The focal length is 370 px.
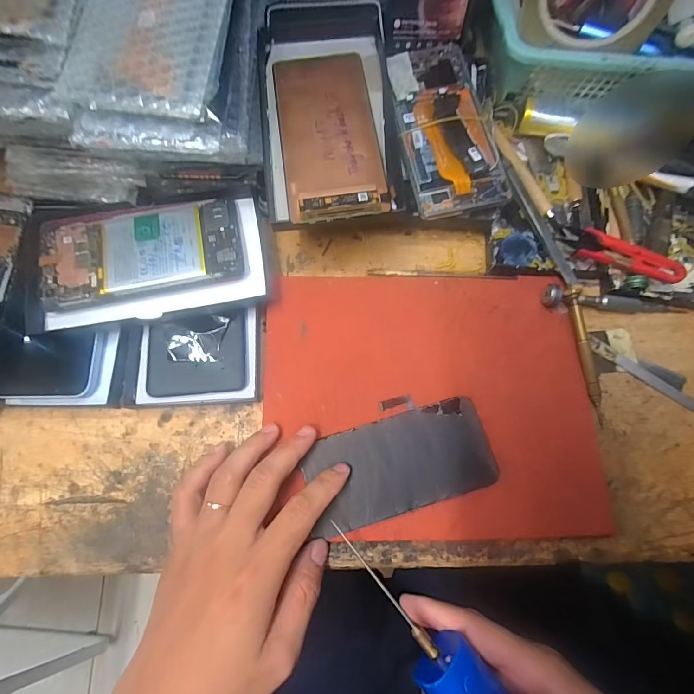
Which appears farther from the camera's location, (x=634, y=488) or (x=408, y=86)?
(x=408, y=86)

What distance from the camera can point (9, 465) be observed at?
0.902 feet

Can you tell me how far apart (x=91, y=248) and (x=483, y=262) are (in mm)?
324

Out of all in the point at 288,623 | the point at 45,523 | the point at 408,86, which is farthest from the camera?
the point at 408,86

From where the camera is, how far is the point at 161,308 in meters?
0.279

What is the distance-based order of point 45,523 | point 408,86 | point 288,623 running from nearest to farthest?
point 288,623 < point 45,523 < point 408,86

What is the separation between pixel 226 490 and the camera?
0.237 metres

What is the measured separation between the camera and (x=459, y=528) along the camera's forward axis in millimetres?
265

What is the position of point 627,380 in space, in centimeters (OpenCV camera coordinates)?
(22.8, 2.7, 30.1)

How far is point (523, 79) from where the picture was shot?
33.0 cm

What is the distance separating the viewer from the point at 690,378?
0.994 feet

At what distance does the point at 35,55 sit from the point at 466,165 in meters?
0.289

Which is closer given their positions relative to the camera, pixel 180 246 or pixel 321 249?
pixel 180 246

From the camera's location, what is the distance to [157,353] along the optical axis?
291mm

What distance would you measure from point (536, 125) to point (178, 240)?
0.329m

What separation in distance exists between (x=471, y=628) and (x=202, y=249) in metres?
0.323

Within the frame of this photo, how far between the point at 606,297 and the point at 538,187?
11.3cm

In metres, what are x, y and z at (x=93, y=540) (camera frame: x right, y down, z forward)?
(-0.179, 0.137, 0.262)

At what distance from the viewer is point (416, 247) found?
33.3 centimetres

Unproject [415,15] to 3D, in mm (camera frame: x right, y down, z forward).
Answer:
(61, -295, 329)

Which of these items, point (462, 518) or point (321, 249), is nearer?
point (462, 518)

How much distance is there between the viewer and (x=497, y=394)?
0.297m

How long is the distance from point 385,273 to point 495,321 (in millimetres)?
101
